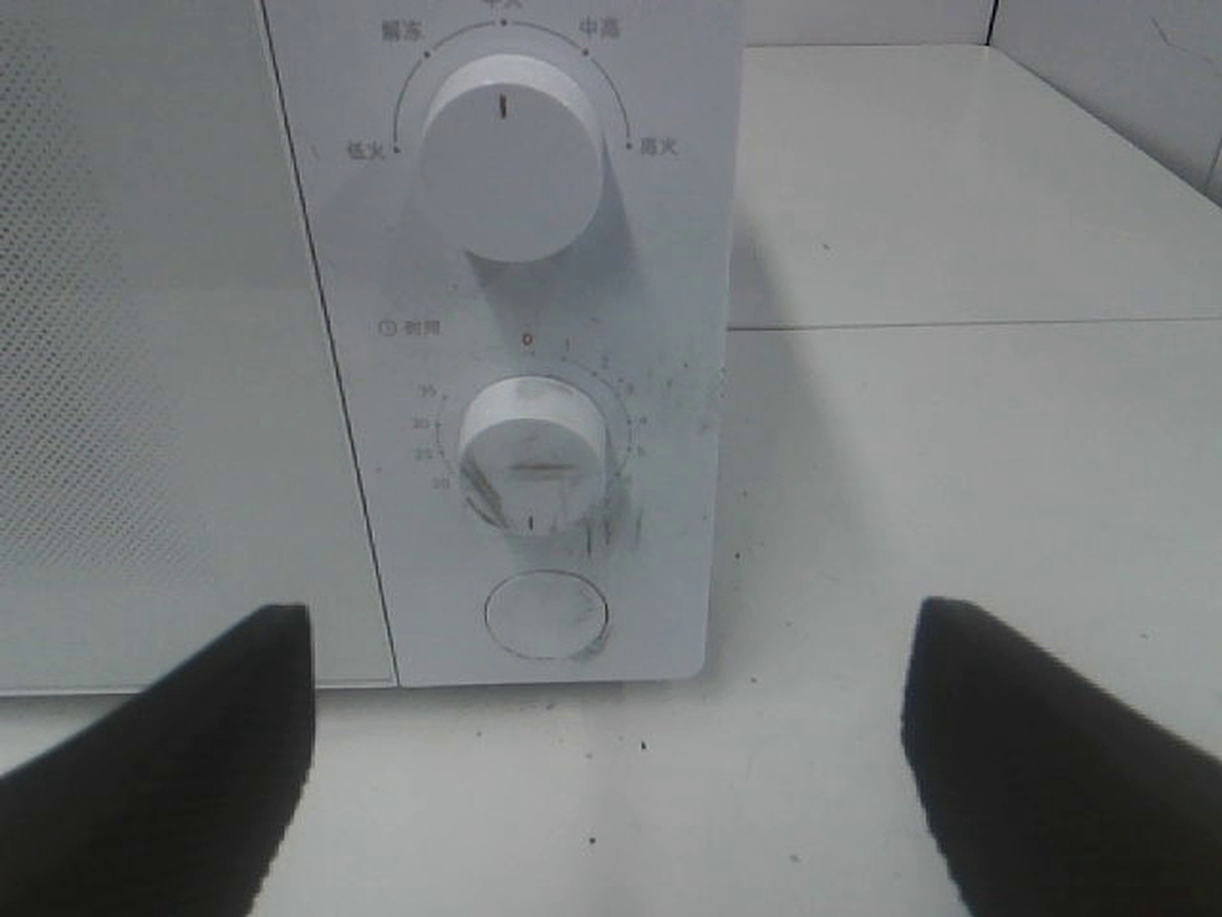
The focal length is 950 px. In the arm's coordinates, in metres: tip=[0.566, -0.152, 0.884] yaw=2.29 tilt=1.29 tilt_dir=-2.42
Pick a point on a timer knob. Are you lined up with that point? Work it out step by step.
Timer knob: pixel (537, 447)
Spot straight below the gripper: below the picture
Offset right in the picture: about -0.015 m
Offset up in the picture: about 0.100 m
Picture right, in the arm's axes = (cos(yaw), sin(yaw)) = (cos(2.29), sin(2.29)) = (-0.659, 0.752)
Picture up, in the arm's axes = (-sin(yaw), cos(yaw)) = (-0.752, -0.659)
Move = offset right * picture right + offset up * picture up = -0.015 * (-0.659, 0.752) + 0.100 * (-0.752, -0.659) = (-0.065, -0.077) m
Goal = tip + move = (0.566, -0.152) + (-0.065, -0.077) = (0.501, -0.229) m
Distance to move = sqrt((-0.065)^2 + (-0.077)^2) = 0.101 m
Lined up (within 0.02 m)? 0.101 >= 0.02, so no
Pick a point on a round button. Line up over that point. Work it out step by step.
Round button: pixel (548, 616)
Spot straight below the gripper: below the picture
Offset right in the picture: about -0.014 m
Offset up in the picture: about 0.110 m
Picture right, in the arm's axes = (cos(yaw), sin(yaw)) = (cos(2.29), sin(2.29)) = (-0.659, 0.752)
Picture up, in the arm's axes = (-sin(yaw), cos(yaw)) = (-0.752, -0.659)
Move = offset right * picture right + offset up * picture up = -0.014 * (-0.659, 0.752) + 0.110 * (-0.752, -0.659) = (-0.073, -0.083) m
Goal = tip + move = (0.566, -0.152) + (-0.073, -0.083) = (0.493, -0.235) m
Distance to move = sqrt((-0.073)^2 + (-0.083)^2) = 0.111 m
Lined up to begin with (within 0.02 m)? 0.111 >= 0.02, so no
